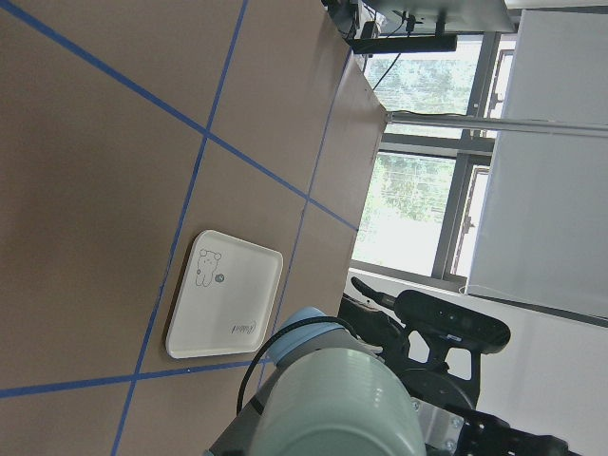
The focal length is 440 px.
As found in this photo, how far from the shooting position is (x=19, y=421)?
0.52 metres

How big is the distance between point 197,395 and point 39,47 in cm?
62.5

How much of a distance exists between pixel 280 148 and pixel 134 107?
1.254 ft

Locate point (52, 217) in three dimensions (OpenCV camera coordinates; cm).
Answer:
(-29.4, -1.5, 51.5)

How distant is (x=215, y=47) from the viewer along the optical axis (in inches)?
27.57

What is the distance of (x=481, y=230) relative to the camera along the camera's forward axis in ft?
8.14

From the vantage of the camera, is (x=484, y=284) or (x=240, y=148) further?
(x=484, y=284)

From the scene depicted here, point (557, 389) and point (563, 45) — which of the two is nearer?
point (557, 389)

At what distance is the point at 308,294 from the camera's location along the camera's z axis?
1179 millimetres

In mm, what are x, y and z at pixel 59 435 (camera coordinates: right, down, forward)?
(-322, 271, 578)

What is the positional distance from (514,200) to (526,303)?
1.839 feet

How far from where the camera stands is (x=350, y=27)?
1254mm

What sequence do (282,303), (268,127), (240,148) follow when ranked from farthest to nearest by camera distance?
1. (282,303)
2. (268,127)
3. (240,148)

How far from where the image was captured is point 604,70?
95.43 inches

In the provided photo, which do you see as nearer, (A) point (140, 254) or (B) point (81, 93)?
(B) point (81, 93)

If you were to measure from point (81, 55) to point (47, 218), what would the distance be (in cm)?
19.3

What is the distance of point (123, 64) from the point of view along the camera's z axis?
22.05 inches

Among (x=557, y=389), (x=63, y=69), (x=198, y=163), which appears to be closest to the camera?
(x=63, y=69)

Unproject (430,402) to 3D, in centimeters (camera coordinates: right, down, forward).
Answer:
(9.1, 12.4, 31.6)

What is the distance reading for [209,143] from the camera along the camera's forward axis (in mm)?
731

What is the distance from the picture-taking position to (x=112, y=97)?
0.56m

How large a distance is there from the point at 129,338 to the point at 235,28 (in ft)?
1.72

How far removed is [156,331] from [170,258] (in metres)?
0.12
